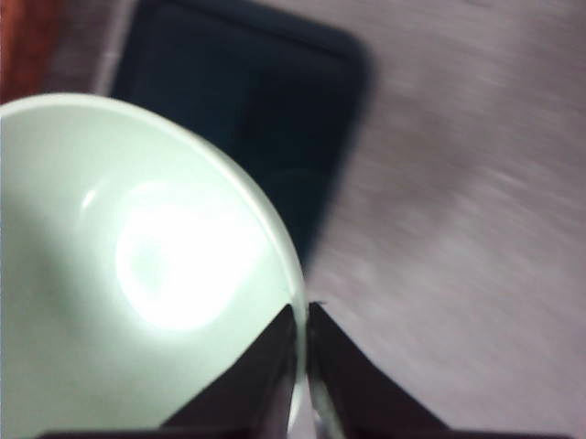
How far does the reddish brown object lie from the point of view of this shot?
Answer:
About 254 millimetres
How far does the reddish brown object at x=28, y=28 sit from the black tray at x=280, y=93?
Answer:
About 161 millimetres
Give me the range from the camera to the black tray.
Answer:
About 249 millimetres
